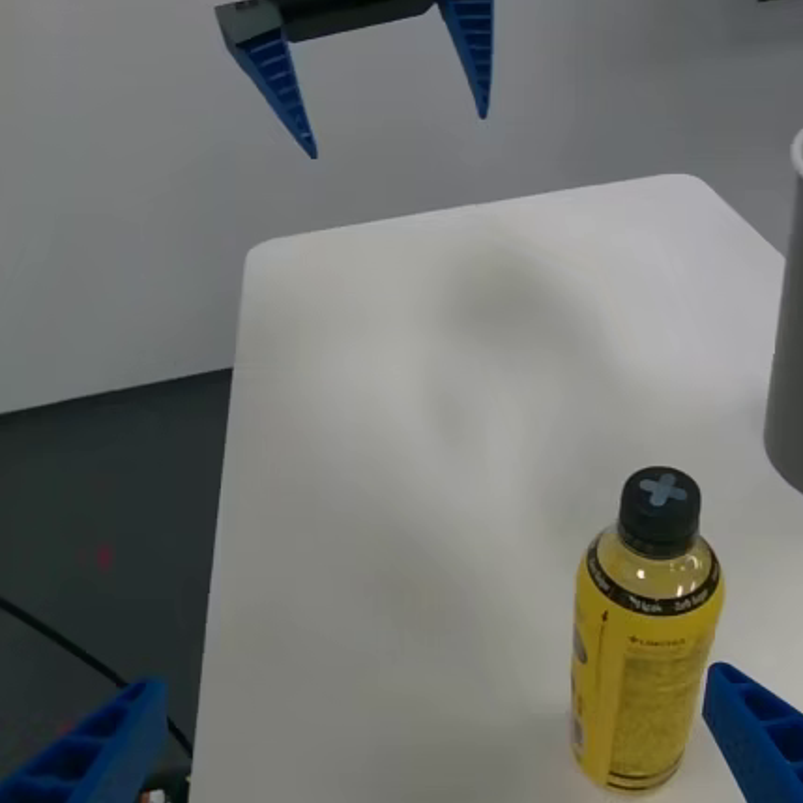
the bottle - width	5.7 centimetres
